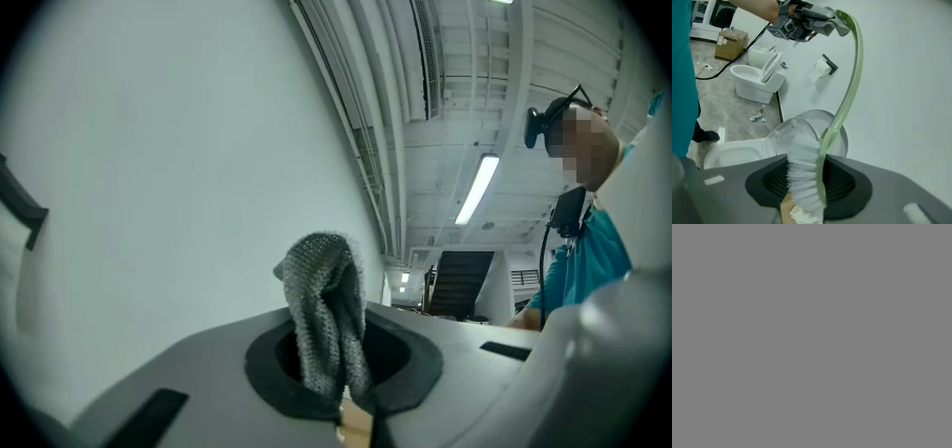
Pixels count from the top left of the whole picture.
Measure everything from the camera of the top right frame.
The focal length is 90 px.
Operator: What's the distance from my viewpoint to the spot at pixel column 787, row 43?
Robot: about 159.6 centimeters
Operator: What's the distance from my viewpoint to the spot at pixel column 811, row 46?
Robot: about 98.2 centimeters
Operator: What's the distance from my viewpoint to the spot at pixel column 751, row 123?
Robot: about 96.4 centimeters
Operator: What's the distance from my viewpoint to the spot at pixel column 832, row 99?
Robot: about 70.4 centimeters
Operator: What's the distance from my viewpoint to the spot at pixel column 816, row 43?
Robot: about 92.5 centimeters
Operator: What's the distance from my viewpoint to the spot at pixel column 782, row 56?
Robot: about 92.4 centimeters
